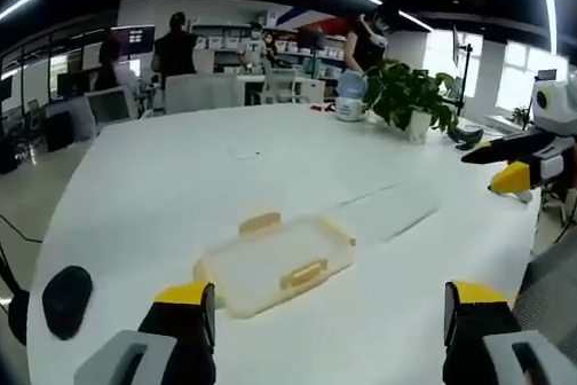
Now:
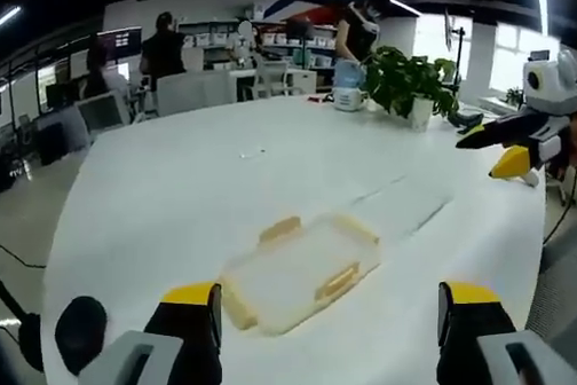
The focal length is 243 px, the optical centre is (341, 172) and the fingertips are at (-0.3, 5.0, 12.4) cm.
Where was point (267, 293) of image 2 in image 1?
[239, 279]
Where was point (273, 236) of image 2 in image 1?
[252, 229]
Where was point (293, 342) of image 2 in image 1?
[260, 326]
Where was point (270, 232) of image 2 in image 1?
[249, 223]
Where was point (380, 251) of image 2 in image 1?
[355, 252]
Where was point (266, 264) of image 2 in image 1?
[244, 254]
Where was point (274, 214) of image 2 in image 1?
[258, 211]
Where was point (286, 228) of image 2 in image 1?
[264, 222]
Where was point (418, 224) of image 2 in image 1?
[397, 231]
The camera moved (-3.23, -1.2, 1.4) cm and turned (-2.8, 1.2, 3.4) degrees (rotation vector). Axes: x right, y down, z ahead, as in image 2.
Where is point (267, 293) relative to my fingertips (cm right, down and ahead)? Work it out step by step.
Match in image 1: (239, 279)
Lens distortion: too large to triangulate
Depth ≈ 22.4 cm
Right of the camera ≈ -7.8 cm
Down from the camera ≈ 12.7 cm
Offset = (right, down, depth) - fingertips = (-7.8, 12.7, 22.4) - (-0.3, 5.0, 12.4) = (-7.5, 7.7, 10.0) cm
If I closed now, would that point be between the fingertips? no
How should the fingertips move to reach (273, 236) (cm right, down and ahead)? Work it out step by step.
Match in image 1: (252, 229)
Lens distortion: too large to triangulate
Depth ≈ 27.6 cm
Right of the camera ≈ -8.2 cm
Down from the camera ≈ 7.6 cm
Offset = (right, down, depth) - fingertips = (-8.2, 7.6, 27.6) - (-0.3, 5.0, 12.4) = (-7.9, 2.6, 15.2) cm
If I closed now, would that point be between the fingertips? no
